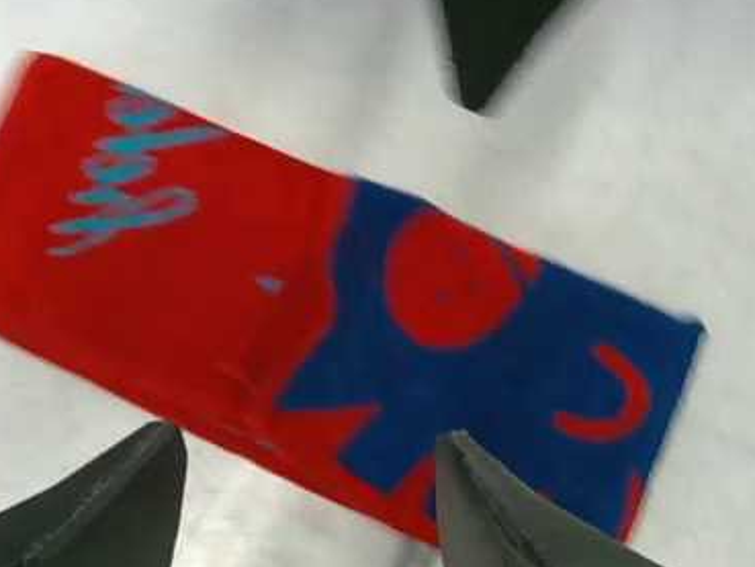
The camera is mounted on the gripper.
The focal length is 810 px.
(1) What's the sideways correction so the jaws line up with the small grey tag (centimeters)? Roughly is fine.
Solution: 4 to the right
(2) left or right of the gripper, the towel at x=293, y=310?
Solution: left
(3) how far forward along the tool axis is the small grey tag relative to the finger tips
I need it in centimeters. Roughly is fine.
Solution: 6
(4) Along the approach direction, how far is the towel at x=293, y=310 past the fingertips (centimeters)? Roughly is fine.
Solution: 15
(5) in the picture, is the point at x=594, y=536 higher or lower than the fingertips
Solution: lower
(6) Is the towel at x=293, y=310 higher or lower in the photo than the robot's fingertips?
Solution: higher
